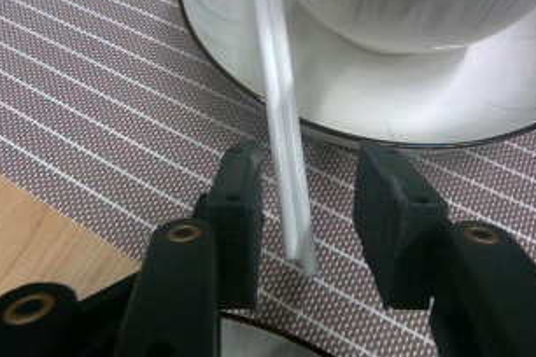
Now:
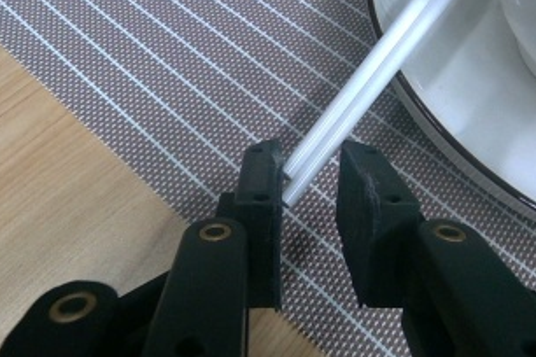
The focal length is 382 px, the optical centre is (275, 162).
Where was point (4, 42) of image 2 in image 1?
out of view
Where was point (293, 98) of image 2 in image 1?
[145, 94]
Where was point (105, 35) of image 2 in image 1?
out of view
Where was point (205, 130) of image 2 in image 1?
[69, 134]
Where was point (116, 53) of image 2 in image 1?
out of view
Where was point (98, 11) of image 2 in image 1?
out of view
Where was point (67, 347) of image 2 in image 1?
on the gripper
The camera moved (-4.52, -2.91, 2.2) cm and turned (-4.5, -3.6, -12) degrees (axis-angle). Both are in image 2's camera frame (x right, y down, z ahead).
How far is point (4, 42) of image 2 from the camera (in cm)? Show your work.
Same point in image 1: out of view, so can't triangulate
Estimated depth ~ 15.3 cm
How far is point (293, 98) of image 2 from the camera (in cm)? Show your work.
Same point in image 1: (145, 94)
Lens distortion: small
Without the rotation = (145, 94) rotated by (4.5, 3.6, 12) degrees = (189, 41)
Parallax in x = 189 - 293 = -104 px
Pixels from centre = 189 - 275 = -86 px
Depth = (focal length * move right - pixels from centre * move ahead) / parallax = (382 * (-4.52) - (-86) * 2.2) / (-104) = (-1726.64 - (-189.2)) / (-104) = -1537.44 / (-104) = 14.8 cm
